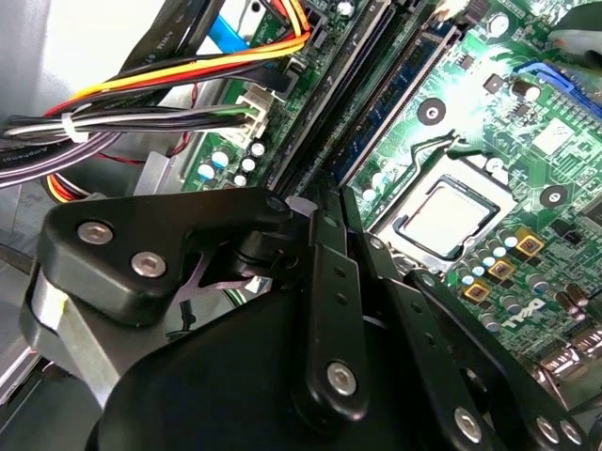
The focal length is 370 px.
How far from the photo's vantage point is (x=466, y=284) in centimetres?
19.8

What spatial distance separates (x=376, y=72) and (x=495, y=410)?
0.12 m

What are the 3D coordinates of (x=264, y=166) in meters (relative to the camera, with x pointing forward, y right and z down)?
(0.170, -0.016, -0.025)

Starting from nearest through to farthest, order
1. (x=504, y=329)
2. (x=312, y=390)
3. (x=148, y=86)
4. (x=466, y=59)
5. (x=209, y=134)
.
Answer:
1. (x=312, y=390)
2. (x=148, y=86)
3. (x=466, y=59)
4. (x=209, y=134)
5. (x=504, y=329)

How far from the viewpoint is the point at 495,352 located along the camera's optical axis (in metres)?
0.10

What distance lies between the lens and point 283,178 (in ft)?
0.55

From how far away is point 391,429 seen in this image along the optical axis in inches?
2.69

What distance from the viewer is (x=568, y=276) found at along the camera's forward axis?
0.20 metres

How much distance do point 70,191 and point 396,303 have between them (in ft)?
0.50

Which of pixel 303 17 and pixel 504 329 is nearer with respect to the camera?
pixel 303 17

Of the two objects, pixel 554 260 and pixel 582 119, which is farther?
pixel 554 260

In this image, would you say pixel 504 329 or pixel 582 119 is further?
pixel 504 329

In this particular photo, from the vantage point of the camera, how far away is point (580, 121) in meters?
0.16

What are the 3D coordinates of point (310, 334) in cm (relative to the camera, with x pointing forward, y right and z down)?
(7.2, 0.2, 2.1)

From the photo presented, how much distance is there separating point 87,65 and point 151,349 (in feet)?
0.54

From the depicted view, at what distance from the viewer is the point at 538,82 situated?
0.15m

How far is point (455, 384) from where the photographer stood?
76 millimetres

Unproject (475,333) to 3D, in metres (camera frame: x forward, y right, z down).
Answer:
(0.105, 0.050, 0.032)

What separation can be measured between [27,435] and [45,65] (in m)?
0.19

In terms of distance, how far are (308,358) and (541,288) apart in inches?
7.16

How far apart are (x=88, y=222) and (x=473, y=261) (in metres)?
0.18

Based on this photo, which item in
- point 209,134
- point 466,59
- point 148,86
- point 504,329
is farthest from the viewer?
point 504,329

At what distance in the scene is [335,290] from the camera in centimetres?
8.7
